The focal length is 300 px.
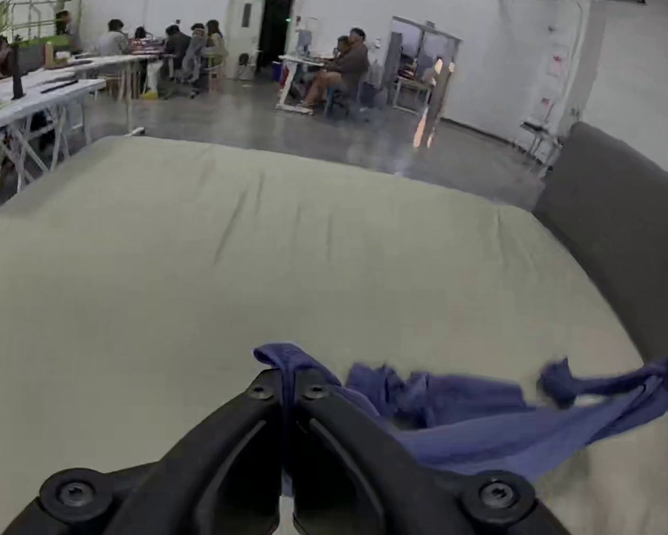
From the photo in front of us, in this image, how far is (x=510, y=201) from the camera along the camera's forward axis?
3034mm

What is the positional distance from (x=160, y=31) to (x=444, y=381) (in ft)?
24.45

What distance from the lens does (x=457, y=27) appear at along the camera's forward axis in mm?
4910

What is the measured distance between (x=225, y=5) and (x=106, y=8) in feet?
9.51

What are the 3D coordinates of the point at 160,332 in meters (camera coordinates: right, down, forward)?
(-0.263, 0.106, 0.405)

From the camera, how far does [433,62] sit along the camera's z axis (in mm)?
5501

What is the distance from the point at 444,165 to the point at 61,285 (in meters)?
3.73

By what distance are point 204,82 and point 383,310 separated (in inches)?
191.65

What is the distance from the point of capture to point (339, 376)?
43.8 centimetres

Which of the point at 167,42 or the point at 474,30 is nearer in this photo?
the point at 167,42

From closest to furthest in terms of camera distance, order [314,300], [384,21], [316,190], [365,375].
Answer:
[365,375]
[314,300]
[316,190]
[384,21]

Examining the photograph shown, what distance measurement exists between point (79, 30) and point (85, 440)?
8.46 metres

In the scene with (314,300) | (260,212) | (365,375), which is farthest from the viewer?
(260,212)

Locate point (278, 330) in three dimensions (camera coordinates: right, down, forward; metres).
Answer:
(-0.087, 0.103, 0.475)

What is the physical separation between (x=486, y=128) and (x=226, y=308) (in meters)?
8.11

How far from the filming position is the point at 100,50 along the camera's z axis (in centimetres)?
242.9

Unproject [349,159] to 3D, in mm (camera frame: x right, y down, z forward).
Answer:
(165, -993, 2667)

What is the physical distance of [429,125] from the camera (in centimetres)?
559.8

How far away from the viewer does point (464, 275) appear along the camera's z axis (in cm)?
71.9

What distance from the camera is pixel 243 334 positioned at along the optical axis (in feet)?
1.48

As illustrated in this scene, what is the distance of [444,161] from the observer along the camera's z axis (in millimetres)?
3511

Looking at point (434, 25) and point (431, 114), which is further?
point (431, 114)

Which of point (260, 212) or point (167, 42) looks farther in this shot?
point (167, 42)
